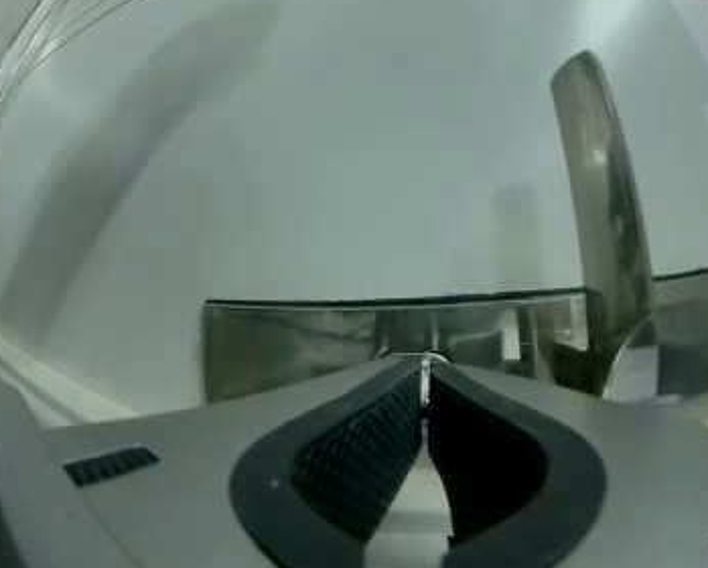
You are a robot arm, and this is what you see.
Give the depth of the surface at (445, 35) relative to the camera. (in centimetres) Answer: 16.6 cm.
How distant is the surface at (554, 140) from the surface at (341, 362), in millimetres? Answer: 176 mm.
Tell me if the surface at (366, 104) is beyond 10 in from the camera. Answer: No.
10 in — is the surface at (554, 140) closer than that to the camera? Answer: Yes.
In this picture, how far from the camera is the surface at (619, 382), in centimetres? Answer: 7.8 cm.
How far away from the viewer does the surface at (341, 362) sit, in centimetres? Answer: 16.4 cm.
